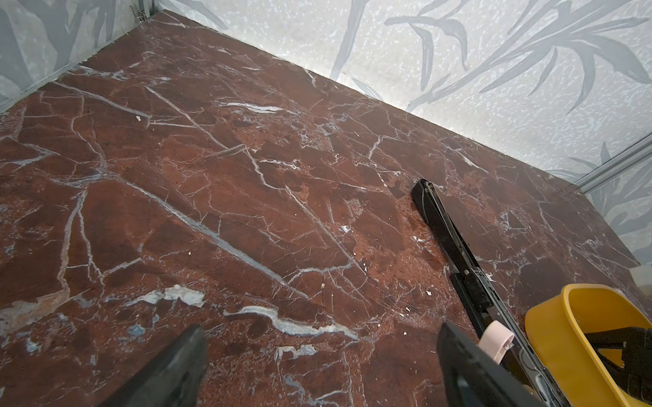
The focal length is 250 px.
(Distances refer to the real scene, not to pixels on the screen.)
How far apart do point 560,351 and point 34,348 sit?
471mm

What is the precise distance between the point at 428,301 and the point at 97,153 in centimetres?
39.1

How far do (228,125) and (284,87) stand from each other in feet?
0.513

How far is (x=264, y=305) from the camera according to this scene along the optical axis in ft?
0.750

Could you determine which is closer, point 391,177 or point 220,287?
point 220,287

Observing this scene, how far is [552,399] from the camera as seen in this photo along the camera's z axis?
0.252m

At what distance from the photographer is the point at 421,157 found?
0.489 meters

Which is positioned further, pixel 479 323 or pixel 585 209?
pixel 585 209

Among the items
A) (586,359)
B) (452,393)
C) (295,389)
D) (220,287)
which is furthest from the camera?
(586,359)

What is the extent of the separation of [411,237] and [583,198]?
0.671 metres

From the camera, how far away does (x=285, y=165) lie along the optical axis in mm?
339

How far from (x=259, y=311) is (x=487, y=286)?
27.5 centimetres

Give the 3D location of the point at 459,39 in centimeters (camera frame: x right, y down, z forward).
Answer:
(27.7, -31.9, 51.5)

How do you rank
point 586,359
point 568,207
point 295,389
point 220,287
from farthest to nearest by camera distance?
point 568,207, point 586,359, point 220,287, point 295,389

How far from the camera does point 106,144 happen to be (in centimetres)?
25.7

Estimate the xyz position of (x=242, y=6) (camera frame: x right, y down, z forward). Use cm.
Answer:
(-16.6, -36.6, 47.9)

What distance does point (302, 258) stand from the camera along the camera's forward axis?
0.886ft

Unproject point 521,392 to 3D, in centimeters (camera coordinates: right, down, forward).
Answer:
(4.9, 4.4, 6.4)

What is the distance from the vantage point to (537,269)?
423 mm

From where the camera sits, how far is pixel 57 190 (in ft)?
0.708

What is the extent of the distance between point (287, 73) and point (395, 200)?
0.314m

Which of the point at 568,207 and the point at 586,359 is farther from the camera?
the point at 568,207

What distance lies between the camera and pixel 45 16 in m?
0.310
